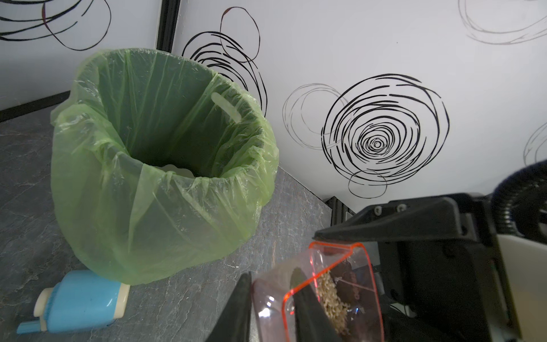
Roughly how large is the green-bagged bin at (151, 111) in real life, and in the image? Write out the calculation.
Real size ≈ 26.1 cm
Edge pixels: (164, 52), (164, 277)
Size in the image = 277 - 52 = 225 px
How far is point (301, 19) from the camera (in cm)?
45.3
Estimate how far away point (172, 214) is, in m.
0.168
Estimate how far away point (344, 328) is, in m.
0.111
